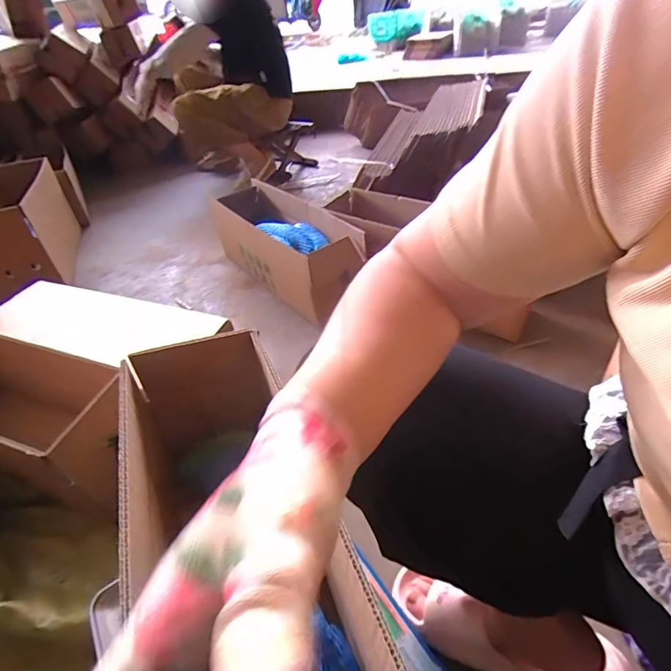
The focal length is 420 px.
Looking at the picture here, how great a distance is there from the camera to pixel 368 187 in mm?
1106

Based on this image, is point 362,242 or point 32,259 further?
point 32,259

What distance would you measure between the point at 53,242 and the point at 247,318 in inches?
35.23

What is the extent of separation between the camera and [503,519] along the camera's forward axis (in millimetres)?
435

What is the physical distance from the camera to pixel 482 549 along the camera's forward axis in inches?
17.09

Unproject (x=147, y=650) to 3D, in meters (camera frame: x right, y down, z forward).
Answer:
(-0.056, 0.093, 0.123)

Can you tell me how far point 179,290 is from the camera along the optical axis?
1.16 meters

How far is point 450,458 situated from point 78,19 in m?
2.23

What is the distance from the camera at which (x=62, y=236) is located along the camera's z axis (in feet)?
4.78

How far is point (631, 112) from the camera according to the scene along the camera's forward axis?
16.2 centimetres

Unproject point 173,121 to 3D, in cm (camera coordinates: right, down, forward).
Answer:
(-72.4, -95.7, 186.4)

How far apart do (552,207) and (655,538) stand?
0.751 ft

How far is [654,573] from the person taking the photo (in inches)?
10.59

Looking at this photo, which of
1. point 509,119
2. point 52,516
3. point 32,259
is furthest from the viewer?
point 32,259

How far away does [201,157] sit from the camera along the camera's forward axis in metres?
1.78

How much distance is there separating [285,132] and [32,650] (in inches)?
68.08

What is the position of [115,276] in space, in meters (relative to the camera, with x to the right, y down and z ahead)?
(-0.655, -0.175, 1.237)

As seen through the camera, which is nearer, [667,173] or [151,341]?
[667,173]

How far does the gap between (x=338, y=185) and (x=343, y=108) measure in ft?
1.69

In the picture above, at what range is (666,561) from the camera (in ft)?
0.86

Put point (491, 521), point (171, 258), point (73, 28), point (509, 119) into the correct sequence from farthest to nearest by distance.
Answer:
point (73, 28)
point (171, 258)
point (491, 521)
point (509, 119)

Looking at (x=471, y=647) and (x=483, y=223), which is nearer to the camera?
(x=483, y=223)

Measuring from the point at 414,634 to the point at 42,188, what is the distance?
5.062ft
